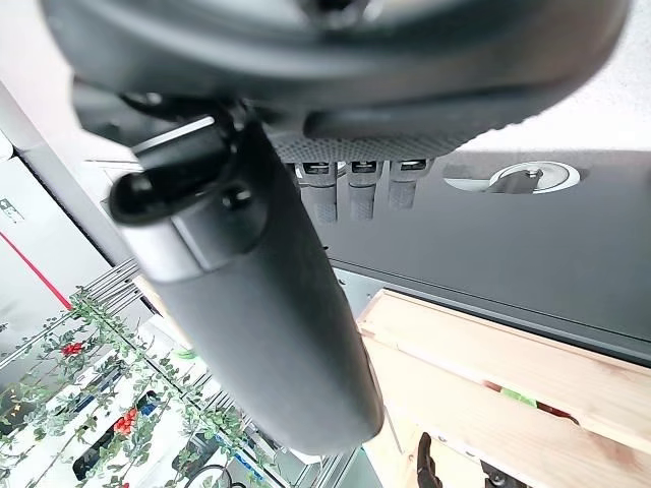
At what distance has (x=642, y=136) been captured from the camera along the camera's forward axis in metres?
0.467

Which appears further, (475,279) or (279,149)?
(475,279)

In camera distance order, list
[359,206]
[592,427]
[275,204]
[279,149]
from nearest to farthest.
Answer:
1. [275,204]
2. [279,149]
3. [359,206]
4. [592,427]

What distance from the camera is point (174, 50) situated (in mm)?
43

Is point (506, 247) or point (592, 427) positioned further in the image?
point (506, 247)

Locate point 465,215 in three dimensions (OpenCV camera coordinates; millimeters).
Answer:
(225, -60, 488)

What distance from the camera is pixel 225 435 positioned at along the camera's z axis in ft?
4.487

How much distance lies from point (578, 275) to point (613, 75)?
334mm

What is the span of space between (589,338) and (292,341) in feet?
1.171

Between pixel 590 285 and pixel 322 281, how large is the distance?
1.284 feet

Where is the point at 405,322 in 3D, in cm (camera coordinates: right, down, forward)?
(10.4, 8.9, 38.8)

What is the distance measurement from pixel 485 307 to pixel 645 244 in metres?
0.194

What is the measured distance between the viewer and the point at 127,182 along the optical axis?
55 mm

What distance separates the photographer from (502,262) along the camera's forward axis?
0.394m

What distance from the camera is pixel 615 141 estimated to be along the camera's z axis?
489 mm

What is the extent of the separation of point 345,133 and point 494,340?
1.125 ft

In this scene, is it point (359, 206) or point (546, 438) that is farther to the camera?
point (546, 438)

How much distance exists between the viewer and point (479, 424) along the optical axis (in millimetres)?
280

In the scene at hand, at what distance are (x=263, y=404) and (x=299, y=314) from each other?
0.095 feet

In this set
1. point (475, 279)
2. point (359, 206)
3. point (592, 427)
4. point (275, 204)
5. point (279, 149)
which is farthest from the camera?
point (475, 279)

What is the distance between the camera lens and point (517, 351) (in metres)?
0.316

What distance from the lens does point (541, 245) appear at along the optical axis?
39.5cm

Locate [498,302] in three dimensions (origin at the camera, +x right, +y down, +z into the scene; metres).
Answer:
(0.204, 0.058, 0.358)
